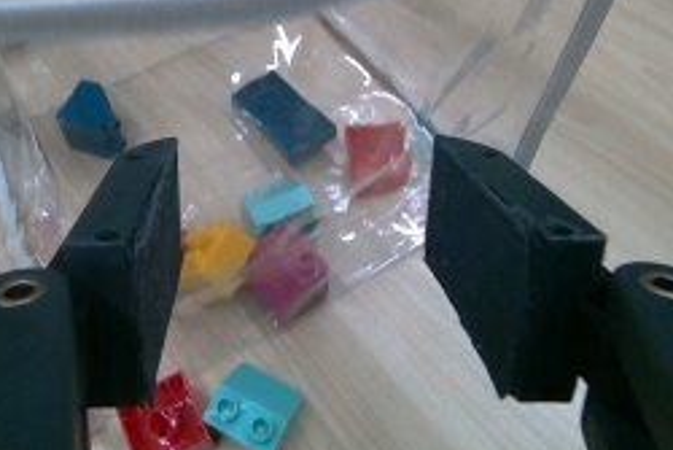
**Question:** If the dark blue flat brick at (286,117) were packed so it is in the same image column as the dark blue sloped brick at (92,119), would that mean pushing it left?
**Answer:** Yes

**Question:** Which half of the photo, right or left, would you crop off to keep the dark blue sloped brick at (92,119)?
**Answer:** Right

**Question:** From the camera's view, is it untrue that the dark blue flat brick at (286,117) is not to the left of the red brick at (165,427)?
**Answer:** No

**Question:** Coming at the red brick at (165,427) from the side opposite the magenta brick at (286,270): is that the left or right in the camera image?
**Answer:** Left

